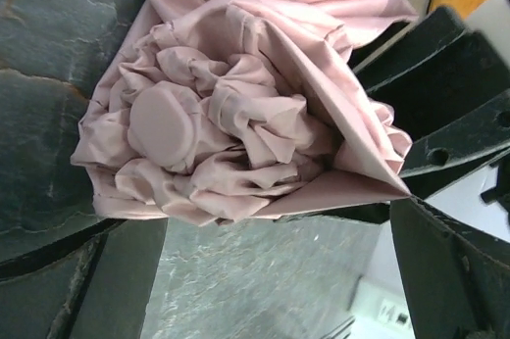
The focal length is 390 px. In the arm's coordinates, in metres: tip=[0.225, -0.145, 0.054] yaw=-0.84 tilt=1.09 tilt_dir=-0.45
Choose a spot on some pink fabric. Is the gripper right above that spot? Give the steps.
Pink fabric: at (231, 113)
Where the gripper would land: (178, 169)
Gap right in the picture ≈ -0.031 m (measured parallel to the ground, though from here the point appears right of the landing spot)
Gap up in the picture ≈ 0.051 m
Picture right, in the arm's axes = (cos(yaw), sin(yaw)) = (cos(-0.84), sin(-0.84)) = (0.667, -0.745)
Picture up, in the arm's axes = (-sin(yaw), cos(yaw)) = (0.745, 0.667)
Move = gap right * picture right + gap up * picture up = -0.031 * (0.667, -0.745) + 0.051 * (0.745, 0.667) = (0.017, 0.057) m
Target = tip + move = (0.225, -0.145) + (0.017, 0.057) = (0.242, -0.088) m
Length of the move = sqrt(0.017^2 + 0.057^2) = 0.059 m
Lined up (within 0.02 m)? 0.059 >= 0.02, so no
